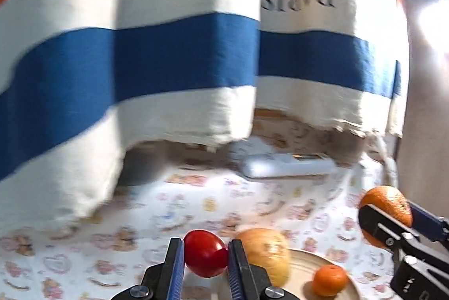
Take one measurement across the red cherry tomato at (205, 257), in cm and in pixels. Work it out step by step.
Actual size ≈ 2.5 cm
Edge pixels: (205, 230), (206, 277)
Apparent size = √((206 - 205)² + (277 - 230)²) = 47 px
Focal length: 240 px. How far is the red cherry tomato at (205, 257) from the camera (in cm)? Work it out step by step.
Depth = focal length · actual size / apparent size = 240 · 2.5 / 47 = 12.8 cm
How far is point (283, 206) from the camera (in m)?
0.323
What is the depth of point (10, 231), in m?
0.159
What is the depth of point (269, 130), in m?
0.417
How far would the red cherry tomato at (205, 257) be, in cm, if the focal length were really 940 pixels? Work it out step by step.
Depth = focal length · actual size / apparent size = 940 · 2.5 / 47 = 50.0 cm
